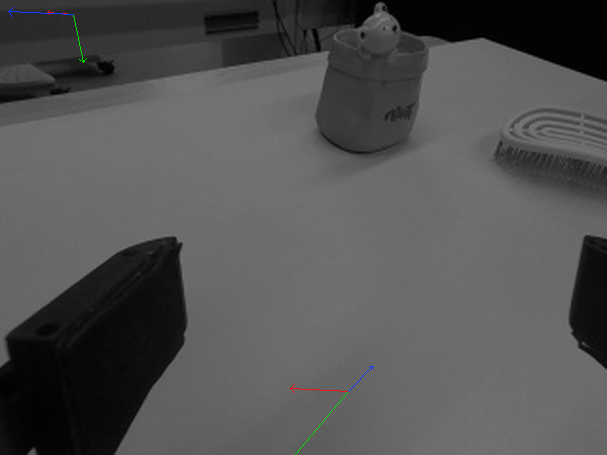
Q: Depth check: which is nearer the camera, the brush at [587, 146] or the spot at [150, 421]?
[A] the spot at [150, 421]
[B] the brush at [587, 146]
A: [A] the spot at [150, 421]
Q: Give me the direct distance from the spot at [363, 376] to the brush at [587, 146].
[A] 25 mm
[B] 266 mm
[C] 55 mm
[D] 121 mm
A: [B] 266 mm
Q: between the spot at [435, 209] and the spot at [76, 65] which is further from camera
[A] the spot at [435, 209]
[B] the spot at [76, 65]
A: [B] the spot at [76, 65]
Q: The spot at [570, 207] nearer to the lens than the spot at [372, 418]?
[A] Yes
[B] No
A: [B] No
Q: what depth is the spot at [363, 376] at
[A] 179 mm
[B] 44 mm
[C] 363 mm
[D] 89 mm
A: [A] 179 mm
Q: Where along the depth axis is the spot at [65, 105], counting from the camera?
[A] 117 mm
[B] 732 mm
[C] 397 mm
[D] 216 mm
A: [C] 397 mm
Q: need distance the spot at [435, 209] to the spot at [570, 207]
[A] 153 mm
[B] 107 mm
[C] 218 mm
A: [B] 107 mm
